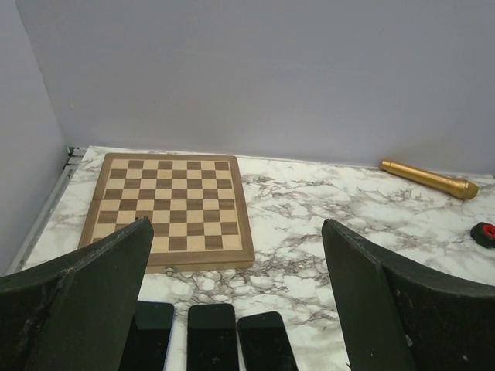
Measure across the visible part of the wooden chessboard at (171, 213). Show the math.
Real span ≈ 28.9 cm
Edges: (88, 211), (247, 215)
Span in pixels = √((247 − 88)² + (215 − 211)²) = 159 px
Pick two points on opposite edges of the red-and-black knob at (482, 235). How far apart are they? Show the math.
Real span ≈ 5.0 cm
Edges: (482, 222), (482, 246)
Span in pixels = 246 − 222 = 24 px
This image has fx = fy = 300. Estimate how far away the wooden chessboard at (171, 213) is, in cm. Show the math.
Depth = focal length × real span ÷ span in pixels = 300 × 28.9 ÷ 159 = 54.5 cm
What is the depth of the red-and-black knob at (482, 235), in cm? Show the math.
Depth = focal length × real span ÷ span in pixels = 300 × 5.0 ÷ 24 = 62.5 cm
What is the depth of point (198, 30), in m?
0.560
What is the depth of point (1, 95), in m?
0.482
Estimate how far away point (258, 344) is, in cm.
43.5
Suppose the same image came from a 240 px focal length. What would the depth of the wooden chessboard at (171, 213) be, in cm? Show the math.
Depth = focal length × real span ÷ span in pixels = 240 × 28.9 ÷ 159 = 43.6 cm
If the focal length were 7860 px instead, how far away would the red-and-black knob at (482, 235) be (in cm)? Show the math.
Depth = focal length × real span ÷ span in pixels = 7860 × 5.0 ÷ 24 = 1637.5 cm
